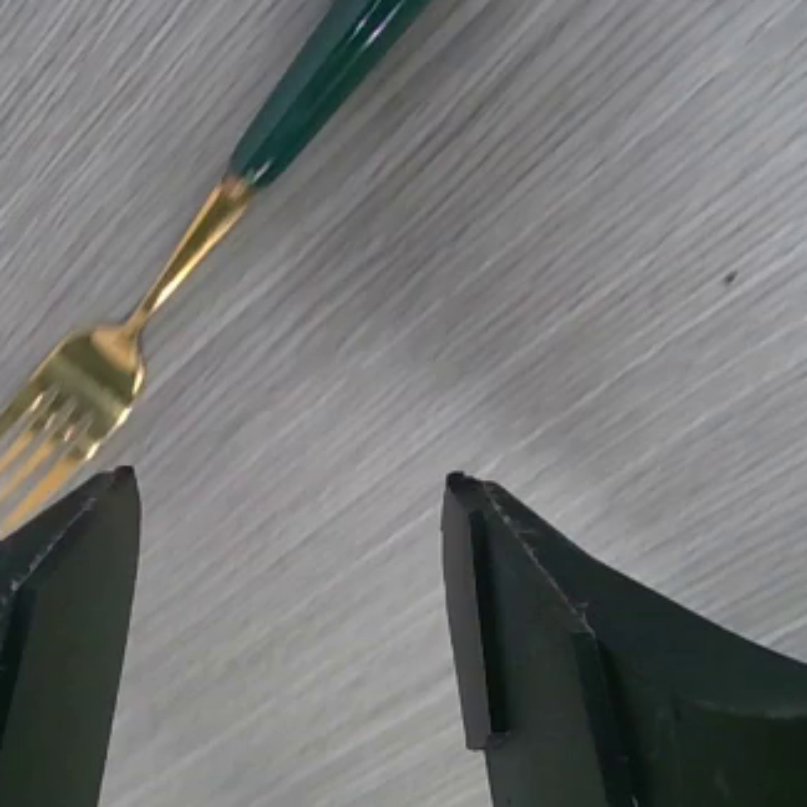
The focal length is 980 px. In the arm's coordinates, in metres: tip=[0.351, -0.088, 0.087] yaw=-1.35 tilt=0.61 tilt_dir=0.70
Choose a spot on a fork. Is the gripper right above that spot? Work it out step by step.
Fork: pixel (70, 404)
Spot straight below the gripper: (401, 364)
Offset right in the image: about -0.083 m
Offset up in the image: about -0.018 m
Image right, in the arm's axes = (cos(yaw), sin(yaw)) = (cos(-1.35), sin(-1.35)) = (0.219, -0.976)
Image up, in the arm's axes = (-sin(yaw), cos(yaw)) = (0.976, 0.219)
Move = offset right * image right + offset up * image up = -0.083 * (0.219, -0.976) + (-0.018) * (0.976, 0.219) = (-0.036, 0.077) m
New position = tip + move = (0.351, -0.088) + (-0.036, 0.077) = (0.315, -0.011) m
Distance to move = sqrt((-0.036)^2 + 0.077^2) = 0.085 m
Lined up (within 0.02 m)? 0.085 >= 0.02, so no
